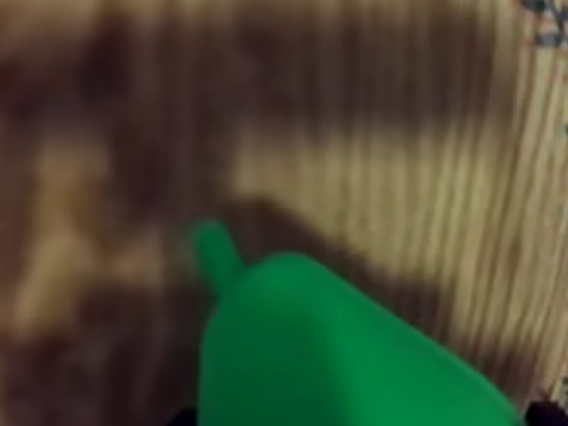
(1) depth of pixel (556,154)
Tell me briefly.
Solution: The depth of pixel (556,154) is 19.8 centimeters.
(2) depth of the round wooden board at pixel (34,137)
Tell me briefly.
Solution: The depth of the round wooden board at pixel (34,137) is 21.3 centimeters.
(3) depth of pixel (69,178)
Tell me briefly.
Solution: The depth of pixel (69,178) is 21.5 centimeters.
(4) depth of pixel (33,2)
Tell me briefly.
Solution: The depth of pixel (33,2) is 20.5 centimeters.
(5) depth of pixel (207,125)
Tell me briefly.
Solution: The depth of pixel (207,125) is 20.8 centimeters.
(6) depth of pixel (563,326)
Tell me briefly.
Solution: The depth of pixel (563,326) is 20.4 centimeters.
